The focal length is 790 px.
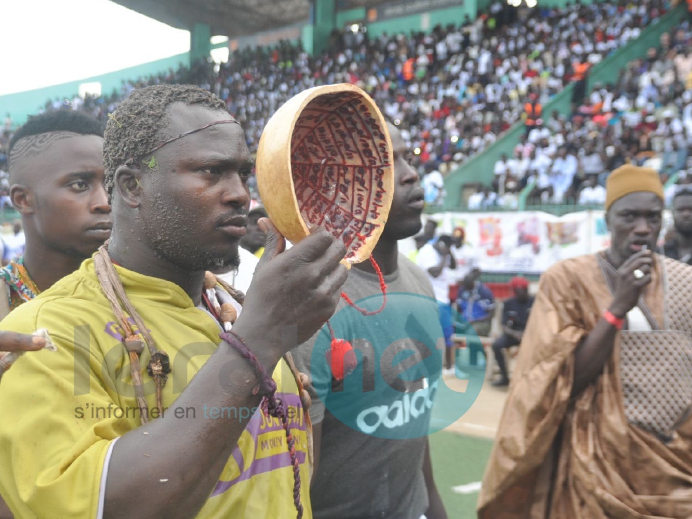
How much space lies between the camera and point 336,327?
8.36 feet

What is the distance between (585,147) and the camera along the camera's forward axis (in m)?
16.1

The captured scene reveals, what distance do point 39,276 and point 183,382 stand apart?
42.9 inches

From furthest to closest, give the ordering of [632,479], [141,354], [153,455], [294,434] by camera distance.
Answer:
[632,479] > [294,434] > [141,354] > [153,455]

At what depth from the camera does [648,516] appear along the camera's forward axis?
328 cm

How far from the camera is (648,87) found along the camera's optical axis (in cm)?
1764

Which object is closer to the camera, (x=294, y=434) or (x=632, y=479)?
(x=294, y=434)

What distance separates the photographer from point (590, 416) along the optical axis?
347 centimetres

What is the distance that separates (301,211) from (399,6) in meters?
28.8

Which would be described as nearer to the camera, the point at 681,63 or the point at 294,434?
the point at 294,434

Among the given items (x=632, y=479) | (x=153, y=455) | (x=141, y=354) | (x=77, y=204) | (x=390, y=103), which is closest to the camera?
(x=153, y=455)

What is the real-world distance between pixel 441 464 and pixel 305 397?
14.9 feet

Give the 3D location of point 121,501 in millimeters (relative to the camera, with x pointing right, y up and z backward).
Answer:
(-363, -390, -1253)

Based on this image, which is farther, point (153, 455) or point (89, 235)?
point (89, 235)

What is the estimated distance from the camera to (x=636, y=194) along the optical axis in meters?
3.68

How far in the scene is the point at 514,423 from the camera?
3.51 m

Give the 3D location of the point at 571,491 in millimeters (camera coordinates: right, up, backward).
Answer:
(970, -999, -3447)

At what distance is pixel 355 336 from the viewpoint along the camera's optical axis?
2.58m

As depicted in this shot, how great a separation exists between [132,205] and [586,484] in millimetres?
2477

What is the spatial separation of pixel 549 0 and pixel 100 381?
84.1 feet

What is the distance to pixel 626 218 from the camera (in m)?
3.68

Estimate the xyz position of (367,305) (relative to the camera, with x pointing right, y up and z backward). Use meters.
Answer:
(0.07, -0.16, -2.72)

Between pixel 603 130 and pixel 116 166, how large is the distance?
16.4m
